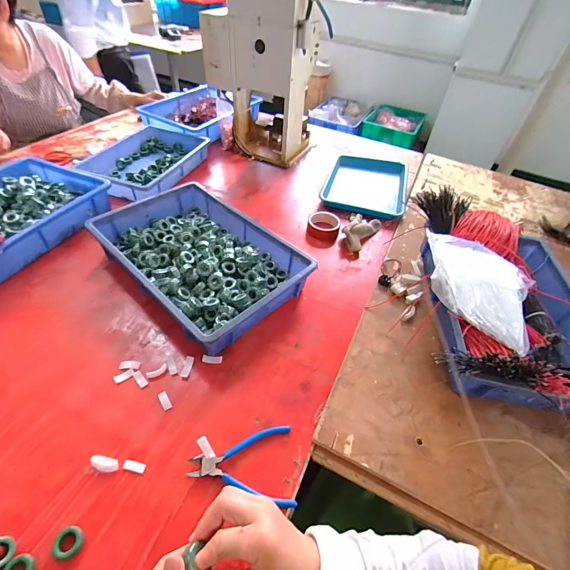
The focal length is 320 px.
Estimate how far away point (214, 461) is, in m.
0.44
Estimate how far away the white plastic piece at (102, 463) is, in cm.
43.7
